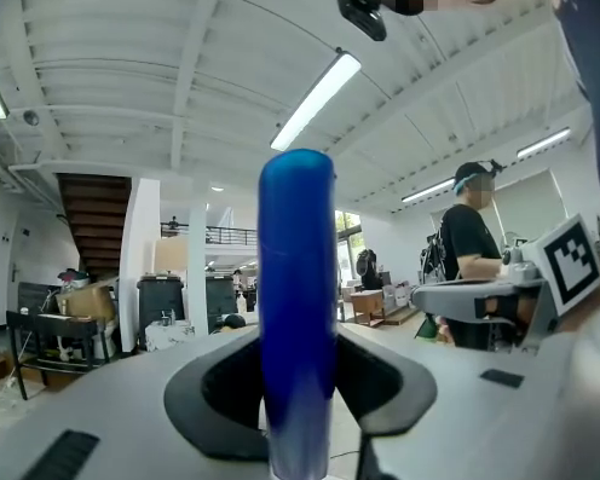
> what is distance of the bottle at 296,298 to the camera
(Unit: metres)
0.061
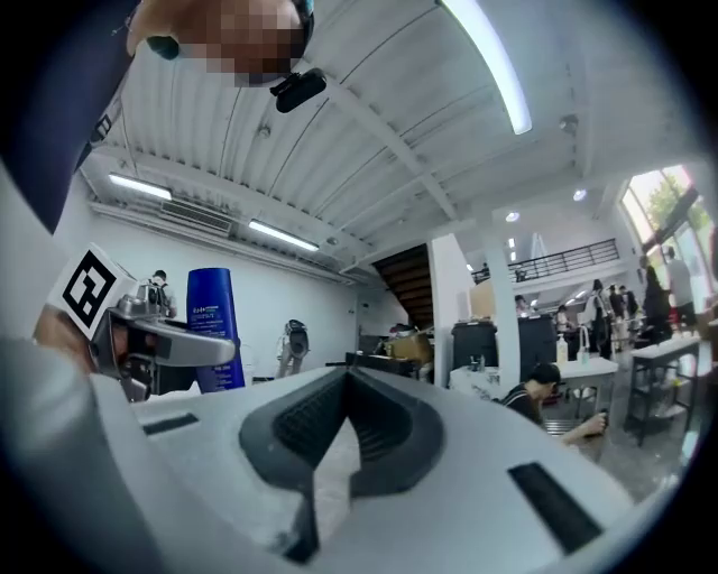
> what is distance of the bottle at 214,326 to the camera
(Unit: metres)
0.145
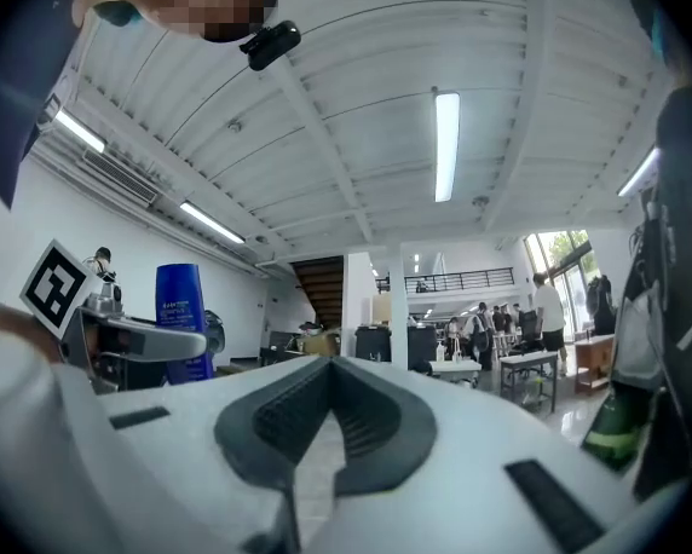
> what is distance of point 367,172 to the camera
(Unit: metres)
1.867
